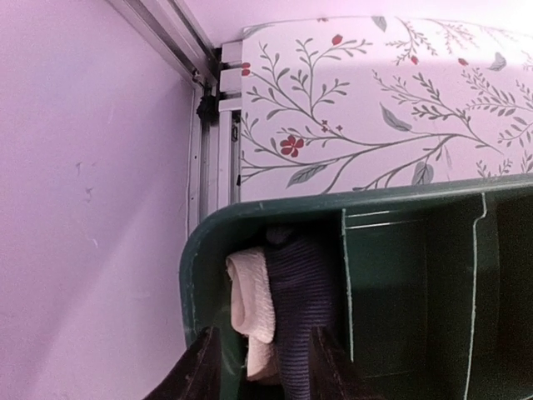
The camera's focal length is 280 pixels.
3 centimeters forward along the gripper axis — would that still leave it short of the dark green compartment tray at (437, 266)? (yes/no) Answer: yes
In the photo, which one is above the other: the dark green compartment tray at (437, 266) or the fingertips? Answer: the dark green compartment tray at (437, 266)
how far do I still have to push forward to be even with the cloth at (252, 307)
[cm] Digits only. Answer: 3
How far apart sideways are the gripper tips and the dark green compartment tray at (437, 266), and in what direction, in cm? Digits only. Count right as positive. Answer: 10
